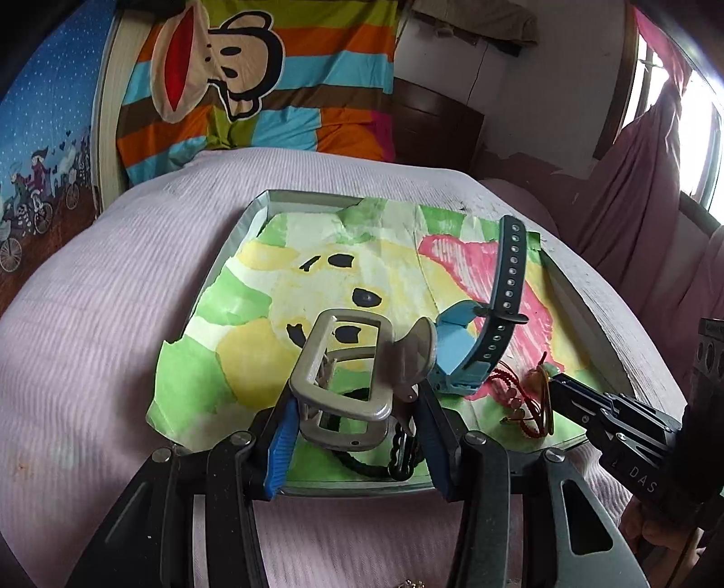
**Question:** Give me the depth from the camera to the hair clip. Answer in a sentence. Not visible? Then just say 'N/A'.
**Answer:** Relative to the camera, the hair clip sits at a depth of 16 centimetres.

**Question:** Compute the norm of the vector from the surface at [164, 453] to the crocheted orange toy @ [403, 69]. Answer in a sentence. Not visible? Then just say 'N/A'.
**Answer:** N/A

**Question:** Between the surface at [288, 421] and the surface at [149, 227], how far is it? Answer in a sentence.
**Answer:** Taking depth into account, the surface at [149, 227] and the surface at [288, 421] are 20 centimetres apart.

